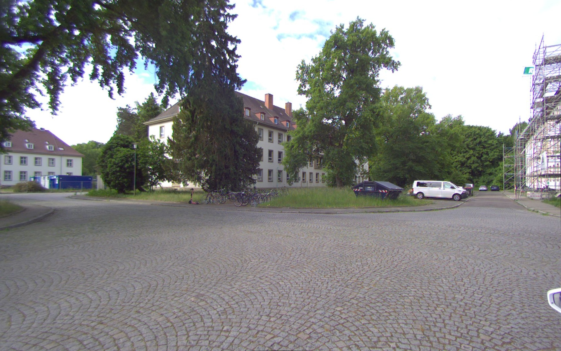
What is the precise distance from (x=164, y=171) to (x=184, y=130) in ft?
15.7

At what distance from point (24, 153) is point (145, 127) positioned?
47.3m

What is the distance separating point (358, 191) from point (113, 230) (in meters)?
17.1

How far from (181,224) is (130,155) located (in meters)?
25.7

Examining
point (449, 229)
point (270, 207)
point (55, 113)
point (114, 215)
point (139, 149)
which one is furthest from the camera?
point (139, 149)

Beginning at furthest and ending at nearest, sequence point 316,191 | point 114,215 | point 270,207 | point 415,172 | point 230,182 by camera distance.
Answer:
point 415,172 > point 230,182 > point 316,191 > point 270,207 > point 114,215

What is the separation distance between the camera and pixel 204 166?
29.7 metres

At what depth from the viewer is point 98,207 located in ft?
55.1

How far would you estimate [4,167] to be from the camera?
72.8 m

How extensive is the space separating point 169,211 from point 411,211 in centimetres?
1219

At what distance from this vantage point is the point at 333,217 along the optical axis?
11562 millimetres

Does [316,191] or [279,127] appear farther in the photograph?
[279,127]

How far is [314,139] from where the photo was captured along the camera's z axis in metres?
39.1

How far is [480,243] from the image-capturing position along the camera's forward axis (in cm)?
703

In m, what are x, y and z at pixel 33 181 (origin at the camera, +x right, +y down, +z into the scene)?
(-44.92, 0.72, 51.93)

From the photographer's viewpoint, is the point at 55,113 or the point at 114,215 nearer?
the point at 114,215

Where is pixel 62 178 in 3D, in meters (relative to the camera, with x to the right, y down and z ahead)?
(-43.63, 0.20, 57.09)

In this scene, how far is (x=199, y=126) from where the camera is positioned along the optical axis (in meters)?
27.3

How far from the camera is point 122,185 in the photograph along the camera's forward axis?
3172 cm

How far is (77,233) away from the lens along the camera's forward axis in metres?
8.47

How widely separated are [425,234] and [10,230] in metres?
12.8

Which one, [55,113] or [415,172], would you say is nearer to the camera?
[55,113]

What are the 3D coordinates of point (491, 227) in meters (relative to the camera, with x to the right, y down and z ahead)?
(6.63, 1.53, 9.15)
